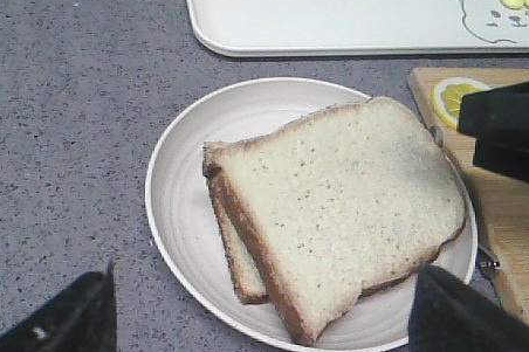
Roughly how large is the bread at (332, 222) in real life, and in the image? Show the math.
Actual size: about 14.7 cm
Endpoints: (227, 252), (459, 186)
Size in the image = sqrt((459 - 227)^2 + (252 - 186)^2) = 241 px
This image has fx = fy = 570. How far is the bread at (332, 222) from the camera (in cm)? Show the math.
Distance from the camera = focal length * actual size / size in the image = 570 * 14.7 / 241 = 34.8 cm
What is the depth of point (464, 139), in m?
0.411
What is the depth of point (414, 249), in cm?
32.6
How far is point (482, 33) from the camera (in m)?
0.523
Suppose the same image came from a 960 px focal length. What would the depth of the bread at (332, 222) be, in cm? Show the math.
Distance from the camera = focal length * actual size / size in the image = 960 * 14.7 / 241 = 58.6 cm
